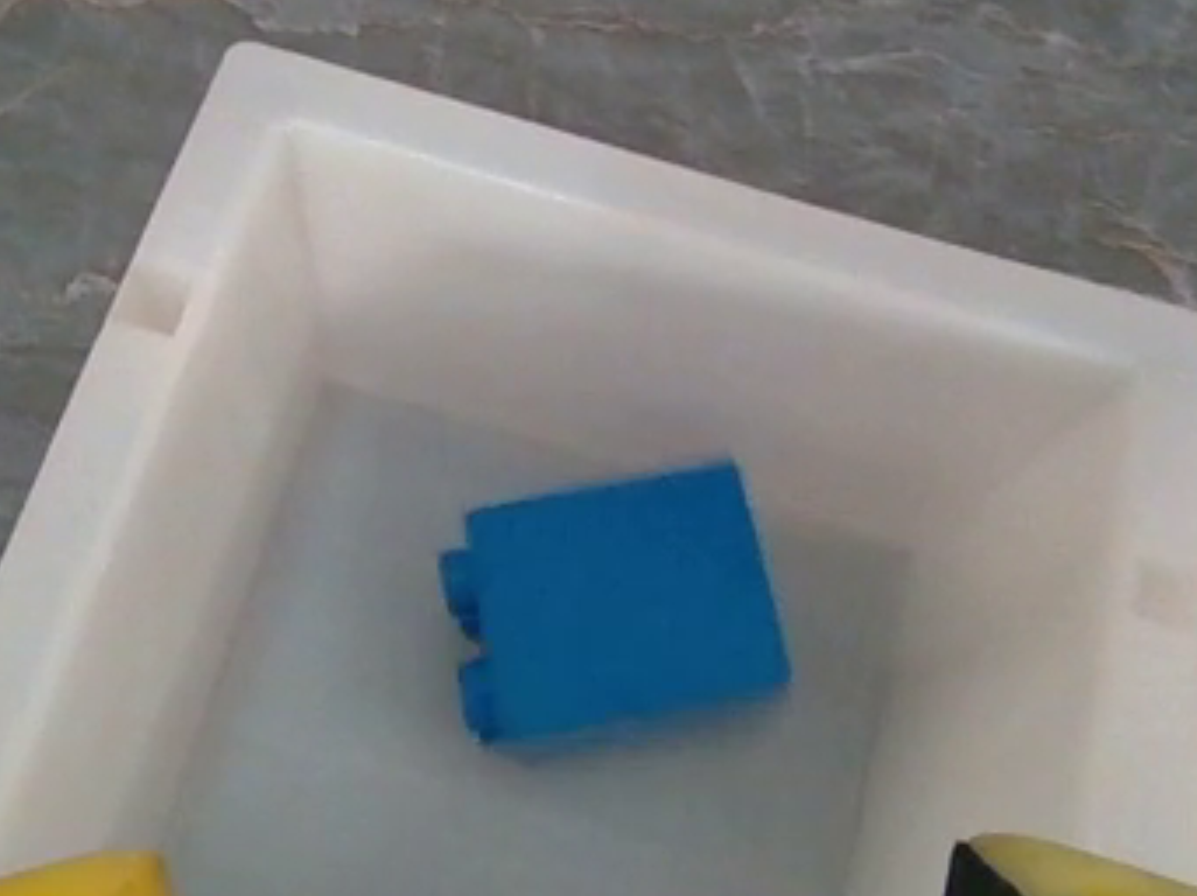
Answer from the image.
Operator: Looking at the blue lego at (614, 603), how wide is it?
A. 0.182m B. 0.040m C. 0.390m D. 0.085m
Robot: B
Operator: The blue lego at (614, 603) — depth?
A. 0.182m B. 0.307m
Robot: A
